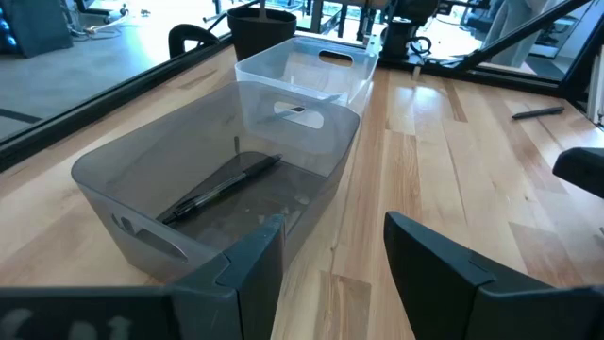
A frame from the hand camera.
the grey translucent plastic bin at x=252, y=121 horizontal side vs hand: Left.
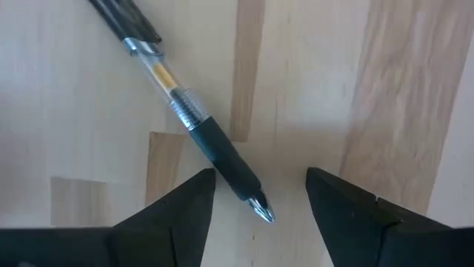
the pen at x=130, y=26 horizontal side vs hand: Left.
